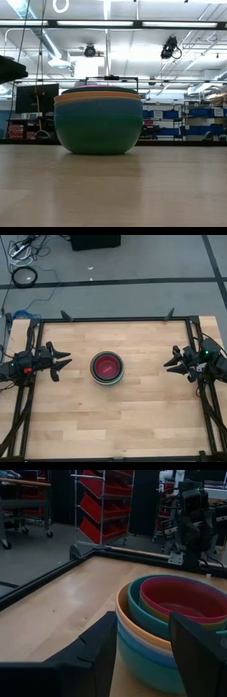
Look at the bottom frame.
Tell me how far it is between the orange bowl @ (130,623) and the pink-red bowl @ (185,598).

About 13.9 cm apart.

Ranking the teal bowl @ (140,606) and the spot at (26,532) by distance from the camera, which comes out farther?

The spot at (26,532) is farther.

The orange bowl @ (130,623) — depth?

22.5 cm.

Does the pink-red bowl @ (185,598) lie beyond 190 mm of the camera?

Yes

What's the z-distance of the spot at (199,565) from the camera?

About 70.3 cm.

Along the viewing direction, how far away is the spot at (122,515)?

Around 337.4 cm.

